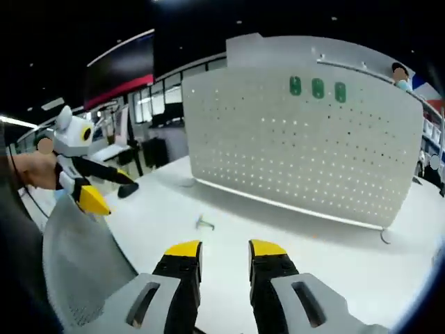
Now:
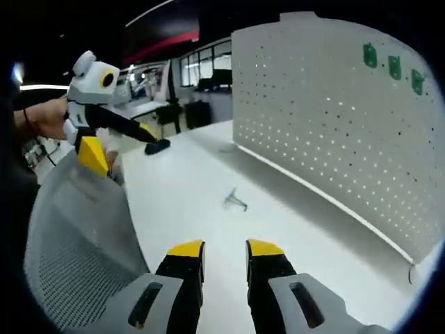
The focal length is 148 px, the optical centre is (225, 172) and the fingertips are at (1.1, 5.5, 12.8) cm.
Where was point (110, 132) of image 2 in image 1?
[93, 179]
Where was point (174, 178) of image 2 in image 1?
[150, 215]
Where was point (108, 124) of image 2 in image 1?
[91, 172]
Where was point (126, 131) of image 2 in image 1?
[107, 177]
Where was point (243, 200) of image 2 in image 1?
[210, 222]
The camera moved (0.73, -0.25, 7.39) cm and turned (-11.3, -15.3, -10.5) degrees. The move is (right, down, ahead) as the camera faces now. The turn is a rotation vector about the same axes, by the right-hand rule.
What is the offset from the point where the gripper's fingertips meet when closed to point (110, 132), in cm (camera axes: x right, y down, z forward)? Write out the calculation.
Same point in image 1: (93, 179)
Lens distortion: too large to triangulate
Depth ≈ 19.0 cm
Right of the camera ≈ -19.9 cm
Down from the camera ≈ -6.8 cm
From the fingertips = (right, down, depth) - fingertips = (-19.9, -6.8, 19.0) - (1.1, 5.5, 12.8) = (-21.0, -12.3, 6.2) cm
Would the fingertips close on that exact spot? no
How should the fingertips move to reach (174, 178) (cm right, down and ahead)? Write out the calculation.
Same point in image 1: (150, 215)
Lens distortion: too large to triangulate
Depth ≈ 34.5 cm
Right of the camera ≈ -12.3 cm
Down from the camera ≈ 1.6 cm
From the fingertips = (right, down, depth) - fingertips = (-12.3, 1.6, 34.5) - (1.1, 5.5, 12.8) = (-13.4, -3.9, 21.7) cm
Would the fingertips close on that exact spot? no
